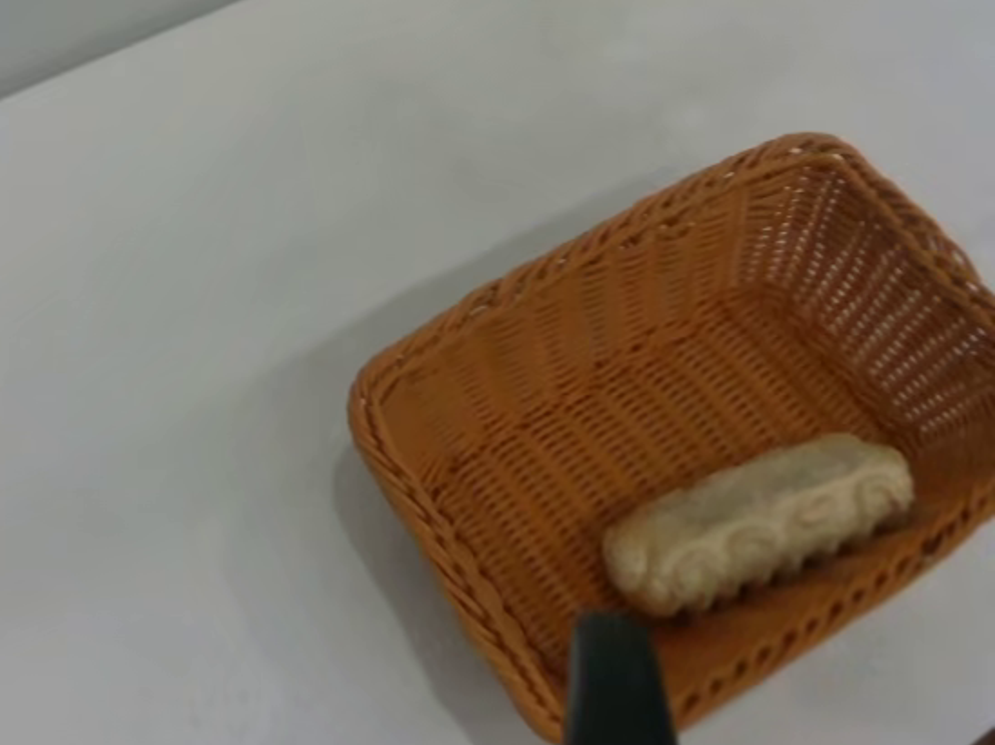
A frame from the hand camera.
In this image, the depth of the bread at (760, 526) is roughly 490 mm.
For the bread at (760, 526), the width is 57 mm.
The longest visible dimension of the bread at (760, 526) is 148 mm.
